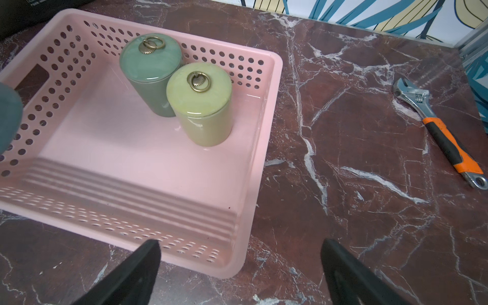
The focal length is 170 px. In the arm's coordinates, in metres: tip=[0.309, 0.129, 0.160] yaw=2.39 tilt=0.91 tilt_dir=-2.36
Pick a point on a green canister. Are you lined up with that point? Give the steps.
Green canister: at (150, 71)
Going straight down, the gripper lands at: (237, 243)
Error right in the picture ≈ -0.113 m
Error up in the picture ≈ 0.179 m
Picture right, in the arm's axes = (cos(yaw), sin(yaw)) = (cos(2.39), sin(2.39)) = (-0.731, 0.683)
Picture up, in the arm's axes = (-sin(yaw), cos(yaw)) = (-0.683, -0.731)
Move = error right × picture right + error up × picture up = -0.113 × (-0.731, 0.683) + 0.179 × (-0.683, -0.731) = (-0.040, -0.208) m
Target = tip + move = (0.309, 0.129) + (-0.040, -0.208) = (0.269, -0.079) m
Distance to move = √((-0.040)² + (-0.208)²) = 0.212 m
Lined up (within 0.02 m)? 0.212 ≥ 0.02, so no
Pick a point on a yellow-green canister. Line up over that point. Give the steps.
Yellow-green canister: at (200, 103)
Going straight down, the gripper lands at: (237, 243)
Error right in the picture ≈ -0.045 m
Error up in the picture ≈ 0.133 m
Picture right, in the arm's axes = (cos(yaw), sin(yaw)) = (cos(2.39), sin(2.39)) = (-0.731, 0.683)
Picture up, in the arm's axes = (-sin(yaw), cos(yaw)) = (-0.683, -0.731)
Move = error right × picture right + error up × picture up = -0.045 × (-0.731, 0.683) + 0.133 × (-0.683, -0.731) = (-0.058, -0.128) m
Target = tip + move = (0.309, 0.129) + (-0.058, -0.128) = (0.251, 0.001) m
Distance to move = √((-0.058)² + (-0.128)²) = 0.141 m
Lined up to begin with (within 0.02 m)? 0.141 ≥ 0.02, so no
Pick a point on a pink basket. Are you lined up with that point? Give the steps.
Pink basket: at (131, 148)
Going straight down, the gripper lands at: (237, 243)
Error right in the picture ≈ -0.166 m
Error up in the picture ≈ 0.122 m
Picture right, in the arm's axes = (cos(yaw), sin(yaw)) = (cos(2.39), sin(2.39)) = (-0.731, 0.683)
Picture up, in the arm's axes = (-sin(yaw), cos(yaw)) = (-0.683, -0.731)
Move = error right × picture right + error up × picture up = -0.166 × (-0.731, 0.683) + 0.122 × (-0.683, -0.731) = (0.038, -0.203) m
Target = tip + move = (0.309, 0.129) + (0.038, -0.203) = (0.347, -0.074) m
Distance to move = √(0.038² + (-0.203)²) = 0.207 m
Lined up (within 0.02 m)? 0.207 ≥ 0.02, so no
